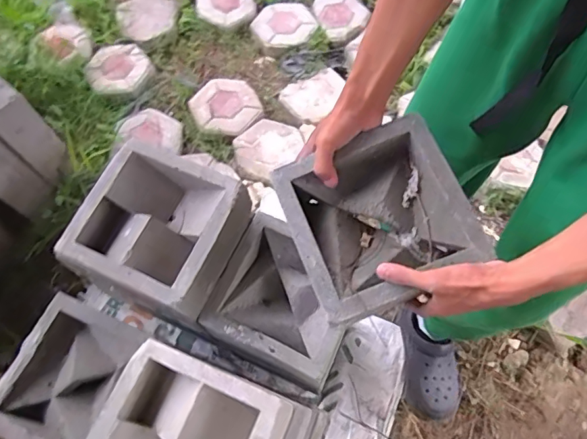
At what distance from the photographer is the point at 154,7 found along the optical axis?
156.3 cm

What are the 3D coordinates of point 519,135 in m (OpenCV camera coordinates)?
(0.306, -0.114, 0.635)

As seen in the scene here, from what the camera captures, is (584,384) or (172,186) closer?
(172,186)

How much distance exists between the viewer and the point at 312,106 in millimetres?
1392

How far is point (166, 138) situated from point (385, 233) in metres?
0.927

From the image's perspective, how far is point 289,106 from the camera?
1.379 meters

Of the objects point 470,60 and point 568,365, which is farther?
point 568,365

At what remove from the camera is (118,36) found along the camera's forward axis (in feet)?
4.960

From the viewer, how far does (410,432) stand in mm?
1063

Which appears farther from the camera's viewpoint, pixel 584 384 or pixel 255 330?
pixel 584 384

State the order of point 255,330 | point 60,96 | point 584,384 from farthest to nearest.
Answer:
point 60,96 > point 584,384 > point 255,330

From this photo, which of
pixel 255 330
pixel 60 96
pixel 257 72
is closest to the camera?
pixel 255 330

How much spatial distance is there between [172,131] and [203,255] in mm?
816

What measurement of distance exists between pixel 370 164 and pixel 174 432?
1.318 ft

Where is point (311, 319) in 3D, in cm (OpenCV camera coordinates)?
(2.8, 15.4, 72.0)

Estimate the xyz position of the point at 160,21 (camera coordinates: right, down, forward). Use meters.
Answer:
(-0.441, -0.656, 1.550)

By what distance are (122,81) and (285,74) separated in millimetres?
500

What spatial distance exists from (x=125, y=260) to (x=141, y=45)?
110.3 cm

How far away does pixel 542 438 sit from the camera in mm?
1074

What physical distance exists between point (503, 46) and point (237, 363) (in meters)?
0.880

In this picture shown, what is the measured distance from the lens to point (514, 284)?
44.7cm

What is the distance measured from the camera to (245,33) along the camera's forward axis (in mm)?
1532

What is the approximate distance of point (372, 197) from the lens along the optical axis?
1.894ft
